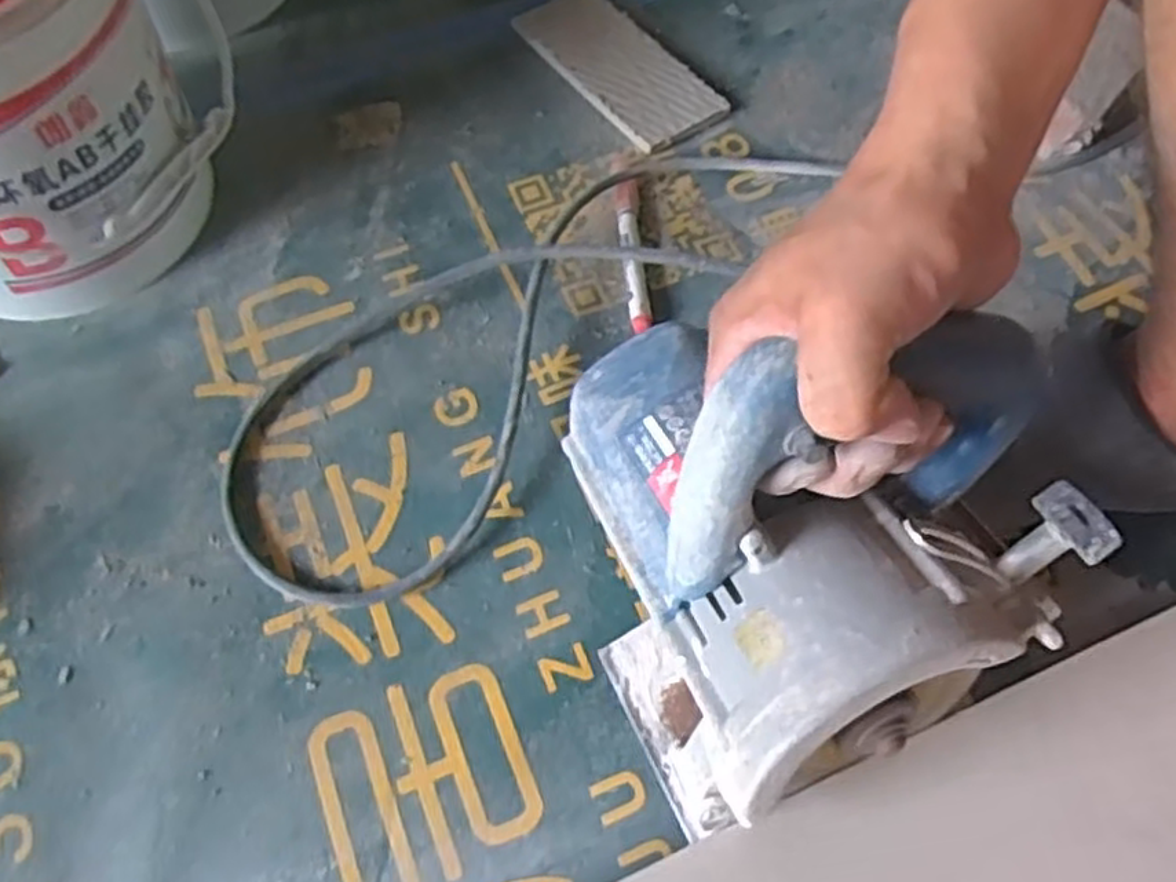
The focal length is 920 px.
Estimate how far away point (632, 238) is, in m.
0.556
